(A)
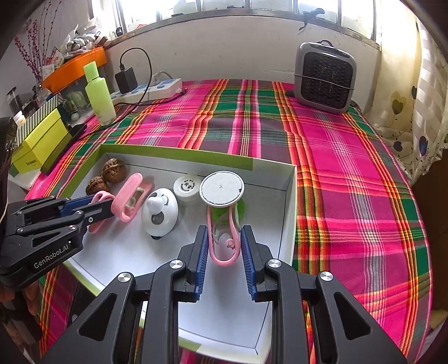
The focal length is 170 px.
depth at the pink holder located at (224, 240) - 11.6 cm.
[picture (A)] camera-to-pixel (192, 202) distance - 14.9 cm.
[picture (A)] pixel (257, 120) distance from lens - 24.6 cm.
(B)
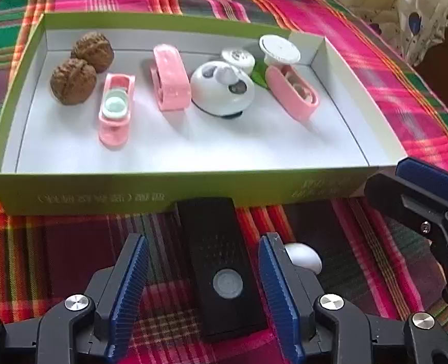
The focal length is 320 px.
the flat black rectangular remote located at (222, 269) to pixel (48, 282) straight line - 7.9 cm.
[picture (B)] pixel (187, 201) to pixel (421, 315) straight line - 10.8 cm.
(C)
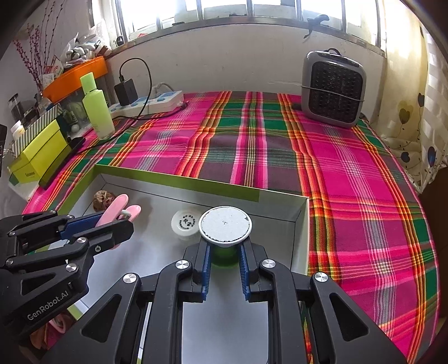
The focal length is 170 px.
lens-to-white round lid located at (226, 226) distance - 10.7 cm.
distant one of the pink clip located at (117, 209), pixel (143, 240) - Pixel (143, 240).
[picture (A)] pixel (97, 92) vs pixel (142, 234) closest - Pixel (142, 234).
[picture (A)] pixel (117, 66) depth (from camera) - 43.9 cm.
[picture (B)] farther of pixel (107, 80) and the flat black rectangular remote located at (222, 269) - Pixel (107, 80).
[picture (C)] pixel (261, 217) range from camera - 14.6 cm.
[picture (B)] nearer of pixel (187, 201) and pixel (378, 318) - Pixel (378, 318).
